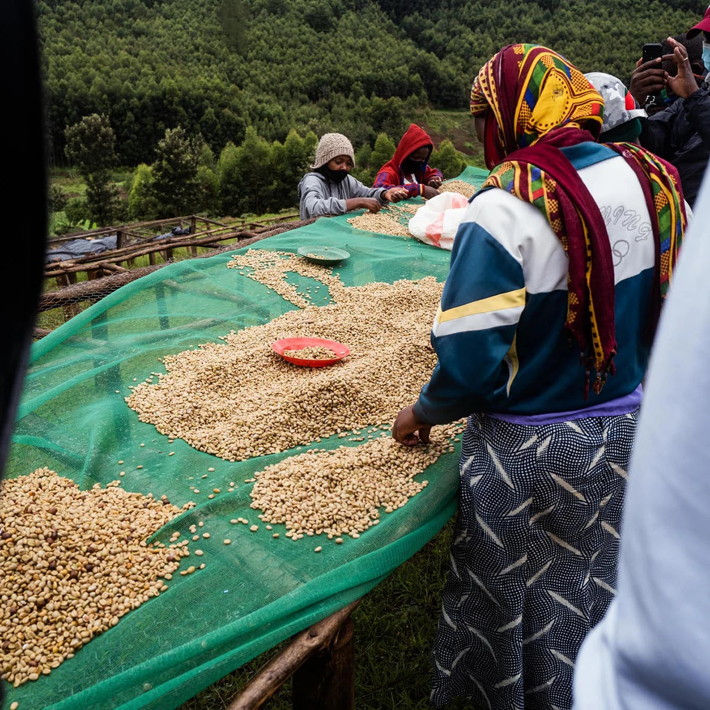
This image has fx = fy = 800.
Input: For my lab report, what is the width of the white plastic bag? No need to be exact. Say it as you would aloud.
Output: twenty-nine centimetres
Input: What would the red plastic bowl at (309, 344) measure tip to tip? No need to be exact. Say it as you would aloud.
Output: twenty-four centimetres
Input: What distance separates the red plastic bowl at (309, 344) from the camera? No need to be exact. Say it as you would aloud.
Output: two hundred forty-nine centimetres
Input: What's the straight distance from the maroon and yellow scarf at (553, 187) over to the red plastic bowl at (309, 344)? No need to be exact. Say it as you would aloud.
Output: one hundred two centimetres
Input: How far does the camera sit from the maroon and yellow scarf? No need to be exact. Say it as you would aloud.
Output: one hundred seventy centimetres
